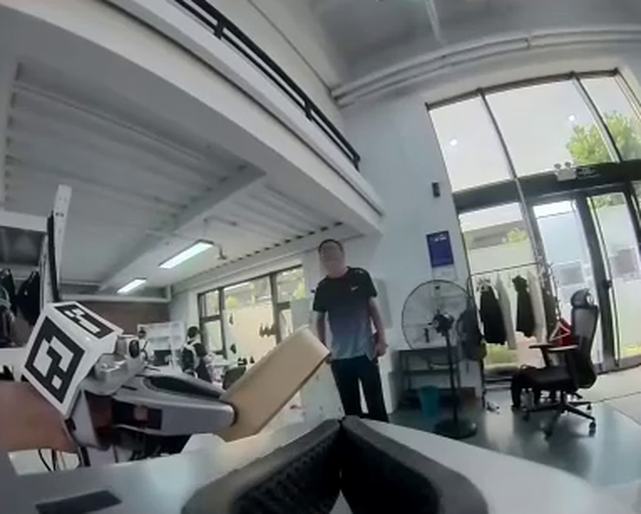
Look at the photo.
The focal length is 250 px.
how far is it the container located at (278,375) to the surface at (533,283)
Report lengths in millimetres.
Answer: I get 3190 millimetres.
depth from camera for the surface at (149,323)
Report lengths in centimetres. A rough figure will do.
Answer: Its depth is about 490 centimetres.
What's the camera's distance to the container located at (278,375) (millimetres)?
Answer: Roughly 223 millimetres from the viewpoint.
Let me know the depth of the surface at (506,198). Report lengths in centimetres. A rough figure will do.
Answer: Roughly 291 centimetres from the viewpoint.
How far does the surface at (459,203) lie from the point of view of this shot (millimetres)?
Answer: I'd say 3221 millimetres.
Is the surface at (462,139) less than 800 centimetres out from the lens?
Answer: Yes.
